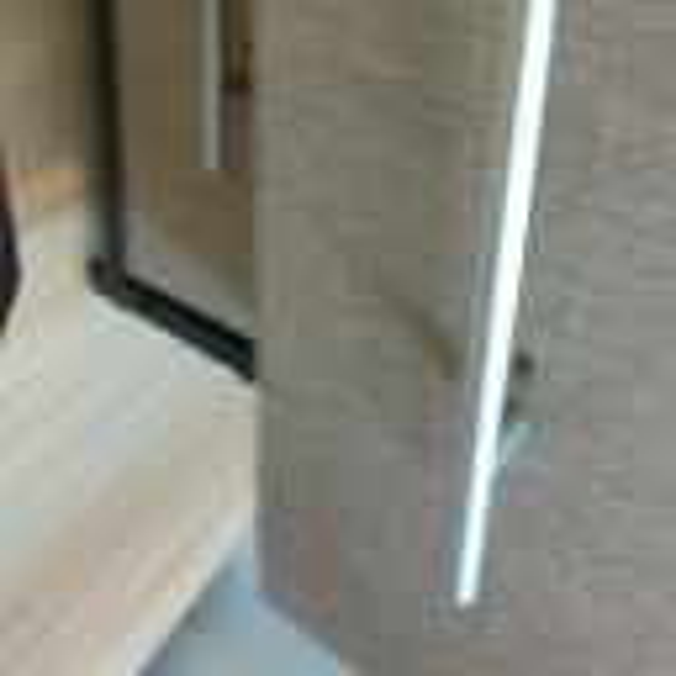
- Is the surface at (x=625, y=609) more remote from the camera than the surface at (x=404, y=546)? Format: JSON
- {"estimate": false}
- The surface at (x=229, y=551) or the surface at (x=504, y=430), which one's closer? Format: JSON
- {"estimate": "surface at (x=504, y=430)"}
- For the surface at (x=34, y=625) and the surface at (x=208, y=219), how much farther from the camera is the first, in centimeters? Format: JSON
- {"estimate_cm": 7.5}
